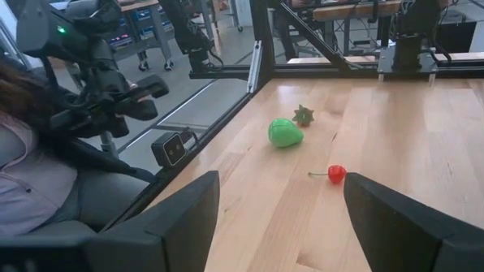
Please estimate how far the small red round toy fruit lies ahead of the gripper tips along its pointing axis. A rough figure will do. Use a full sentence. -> For the fingertips to be even with the small red round toy fruit, the arm must advance 23 centimeters.
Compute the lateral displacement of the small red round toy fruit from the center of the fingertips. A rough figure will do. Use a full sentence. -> The lateral move that lines the hand up with the small red round toy fruit is 10 centimeters to the right.
